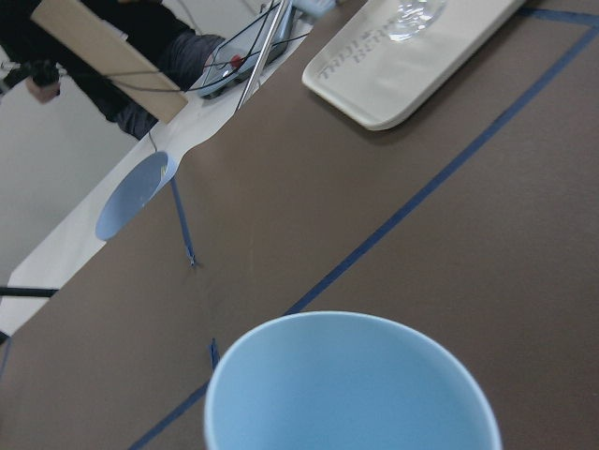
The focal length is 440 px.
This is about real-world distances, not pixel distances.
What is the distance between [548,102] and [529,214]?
0.09 meters

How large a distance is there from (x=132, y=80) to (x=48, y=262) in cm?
54.4

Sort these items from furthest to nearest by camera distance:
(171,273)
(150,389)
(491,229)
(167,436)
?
1. (171,273)
2. (150,389)
3. (167,436)
4. (491,229)

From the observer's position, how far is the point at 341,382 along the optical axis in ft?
0.54

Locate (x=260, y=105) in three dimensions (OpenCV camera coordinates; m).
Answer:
(-0.056, -0.172, 0.616)

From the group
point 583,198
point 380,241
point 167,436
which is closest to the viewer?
point 583,198

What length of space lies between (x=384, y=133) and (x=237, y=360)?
30.0 cm

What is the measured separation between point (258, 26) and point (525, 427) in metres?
1.05

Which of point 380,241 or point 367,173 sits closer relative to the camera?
point 380,241

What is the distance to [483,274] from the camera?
26.6cm

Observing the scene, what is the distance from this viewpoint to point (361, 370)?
0.536ft

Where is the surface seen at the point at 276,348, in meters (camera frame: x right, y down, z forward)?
(-0.009, 0.045, 0.163)

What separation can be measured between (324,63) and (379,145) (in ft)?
0.67

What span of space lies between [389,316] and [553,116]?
17.6 centimetres

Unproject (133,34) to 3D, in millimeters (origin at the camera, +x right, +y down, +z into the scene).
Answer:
(-520, -603, 1358)

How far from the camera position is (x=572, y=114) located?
28.7cm

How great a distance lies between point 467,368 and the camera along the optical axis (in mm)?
241

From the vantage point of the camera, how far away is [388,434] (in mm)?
158

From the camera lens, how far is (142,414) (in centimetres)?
39.5

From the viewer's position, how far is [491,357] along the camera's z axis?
23.6cm

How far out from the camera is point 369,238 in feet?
1.12

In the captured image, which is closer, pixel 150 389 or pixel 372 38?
pixel 150 389

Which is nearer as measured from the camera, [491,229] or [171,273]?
[491,229]
